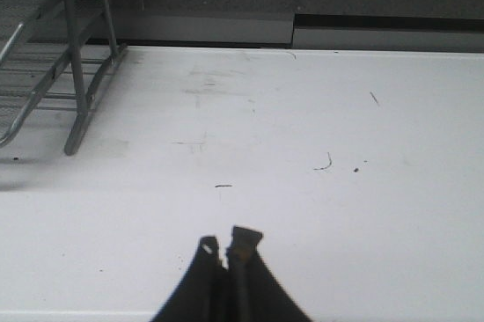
What left-right shift would put the TCP in line with the rack at (7,57) in cm? Answer: left: 16.8 centimetres
Give the along-axis distance from the fingertip plane to the rack at (7,57). Measure in cm. Answer: 24.0 centimetres
To aim at the rack at (7,57), must I shift up or down in what my camera sees? Answer: up
